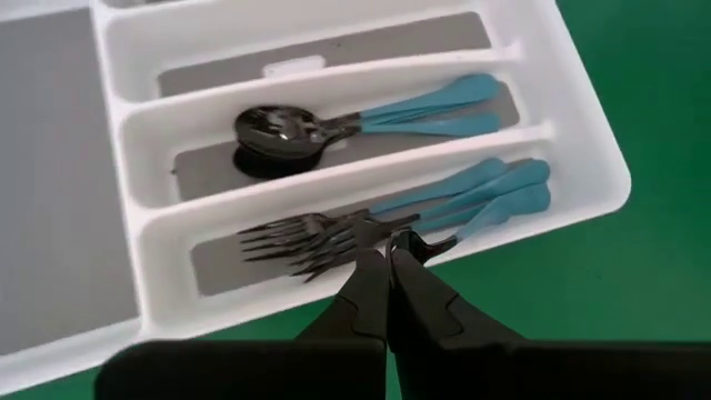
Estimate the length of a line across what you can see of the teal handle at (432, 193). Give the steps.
Physical size ≈ 8.5 cm
Endpoints: (389, 211), (505, 163)
Size in the image = sqrt((505 - 389)^2 + (211 - 163)^2) = 126 px
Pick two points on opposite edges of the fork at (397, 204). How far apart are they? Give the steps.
Physical size ≈ 17.1 cm
Endpoints: (248, 248), (504, 173)
Size in the image = sqrt((504 - 248)^2 + (248 - 173)^2) = 267 px
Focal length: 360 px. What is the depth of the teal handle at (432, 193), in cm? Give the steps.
Depth = focal length * physical size / size in the image = 360 * 8.5 / 126 = 24.3 cm
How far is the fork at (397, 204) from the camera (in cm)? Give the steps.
Depth = focal length * physical size / size in the image = 360 * 17.1 / 267 = 23.1 cm
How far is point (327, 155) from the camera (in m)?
0.23
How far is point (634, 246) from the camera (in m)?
0.24
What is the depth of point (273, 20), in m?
0.25
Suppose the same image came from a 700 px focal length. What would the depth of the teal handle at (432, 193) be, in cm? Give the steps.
Depth = focal length * physical size / size in the image = 700 * 8.5 / 126 = 47.2 cm
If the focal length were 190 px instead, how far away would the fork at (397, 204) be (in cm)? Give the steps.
Depth = focal length * physical size / size in the image = 190 * 17.1 / 267 = 12.2 cm
